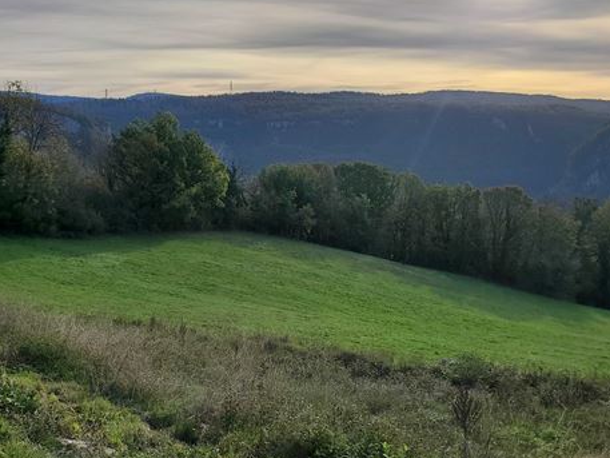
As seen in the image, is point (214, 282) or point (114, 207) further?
point (114, 207)

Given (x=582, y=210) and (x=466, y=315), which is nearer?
(x=466, y=315)

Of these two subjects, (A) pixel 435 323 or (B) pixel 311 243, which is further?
(B) pixel 311 243

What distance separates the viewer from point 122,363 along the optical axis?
10875 millimetres

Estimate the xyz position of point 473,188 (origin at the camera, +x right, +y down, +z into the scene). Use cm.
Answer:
(1425, -339, 5664)

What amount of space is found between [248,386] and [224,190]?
131ft

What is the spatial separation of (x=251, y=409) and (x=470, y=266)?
159 feet

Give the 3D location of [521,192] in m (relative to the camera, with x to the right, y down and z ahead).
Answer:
(18.12, -3.02, 55.96)

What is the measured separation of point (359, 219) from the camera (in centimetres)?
5571

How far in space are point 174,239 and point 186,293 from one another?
45.1ft

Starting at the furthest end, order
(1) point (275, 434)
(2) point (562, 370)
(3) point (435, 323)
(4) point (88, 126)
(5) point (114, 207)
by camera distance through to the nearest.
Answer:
1. (4) point (88, 126)
2. (5) point (114, 207)
3. (3) point (435, 323)
4. (2) point (562, 370)
5. (1) point (275, 434)

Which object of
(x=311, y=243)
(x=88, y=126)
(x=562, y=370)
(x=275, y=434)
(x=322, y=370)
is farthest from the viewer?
(x=88, y=126)

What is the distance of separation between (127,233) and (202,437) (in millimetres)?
37252

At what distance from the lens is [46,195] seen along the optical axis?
3845 centimetres

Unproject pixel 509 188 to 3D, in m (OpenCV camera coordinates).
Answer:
(17.20, -3.37, 56.25)

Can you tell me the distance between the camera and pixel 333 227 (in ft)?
183

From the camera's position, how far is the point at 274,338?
20653 mm

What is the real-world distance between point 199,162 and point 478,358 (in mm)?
31615

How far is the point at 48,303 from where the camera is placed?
22.4 m

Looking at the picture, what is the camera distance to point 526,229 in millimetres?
53597

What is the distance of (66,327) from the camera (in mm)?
12948

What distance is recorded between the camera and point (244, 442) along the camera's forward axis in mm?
8286

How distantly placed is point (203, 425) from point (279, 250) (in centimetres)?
3715
